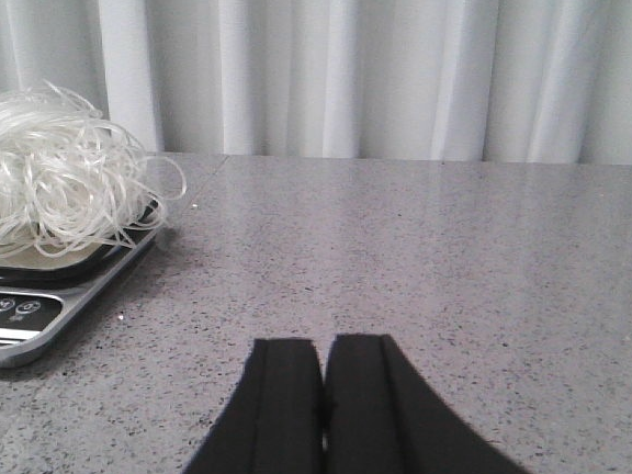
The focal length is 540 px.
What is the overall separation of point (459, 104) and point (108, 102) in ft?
1.514

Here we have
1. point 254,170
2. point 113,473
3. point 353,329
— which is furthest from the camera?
point 254,170

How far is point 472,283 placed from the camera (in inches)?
14.85

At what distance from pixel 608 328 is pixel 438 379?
0.123 metres

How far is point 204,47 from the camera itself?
677 mm

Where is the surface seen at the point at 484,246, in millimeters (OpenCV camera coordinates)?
(135, 7, 436)

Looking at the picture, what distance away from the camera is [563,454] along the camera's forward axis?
0.765ft

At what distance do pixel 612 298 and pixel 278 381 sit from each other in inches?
13.30

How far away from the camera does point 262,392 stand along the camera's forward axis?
8.7cm

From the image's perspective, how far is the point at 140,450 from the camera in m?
0.229

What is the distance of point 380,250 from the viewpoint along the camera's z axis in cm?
42.6

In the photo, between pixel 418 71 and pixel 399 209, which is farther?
pixel 418 71

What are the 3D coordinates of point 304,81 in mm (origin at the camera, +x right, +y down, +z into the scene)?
(-15, -197, 686)

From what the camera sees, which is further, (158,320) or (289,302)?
(289,302)

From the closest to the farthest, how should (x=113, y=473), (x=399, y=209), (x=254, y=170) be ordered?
(x=113, y=473) → (x=399, y=209) → (x=254, y=170)

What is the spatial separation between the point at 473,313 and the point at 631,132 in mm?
494

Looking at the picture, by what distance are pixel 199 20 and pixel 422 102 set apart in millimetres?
296

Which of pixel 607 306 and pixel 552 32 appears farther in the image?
pixel 552 32

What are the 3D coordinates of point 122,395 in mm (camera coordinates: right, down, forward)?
(-93, 76, 260)

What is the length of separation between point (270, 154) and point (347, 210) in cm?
24.3

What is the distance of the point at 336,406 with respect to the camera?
0.086m

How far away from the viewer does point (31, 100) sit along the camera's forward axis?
1.195 feet

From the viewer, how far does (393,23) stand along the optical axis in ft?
2.156
